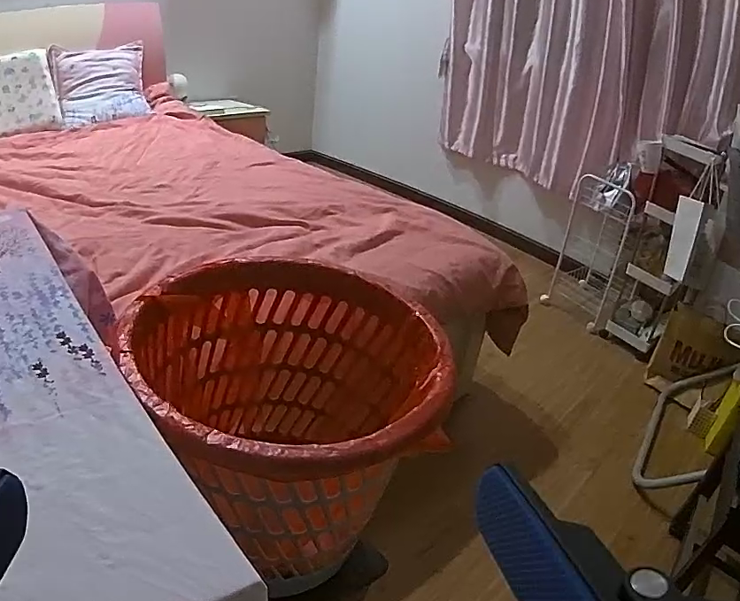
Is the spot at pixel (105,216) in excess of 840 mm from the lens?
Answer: Yes
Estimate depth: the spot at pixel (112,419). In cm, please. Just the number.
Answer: 31.2
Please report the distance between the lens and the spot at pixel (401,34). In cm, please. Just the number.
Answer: 281.7
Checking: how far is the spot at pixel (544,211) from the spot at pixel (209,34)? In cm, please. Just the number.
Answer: 196.7
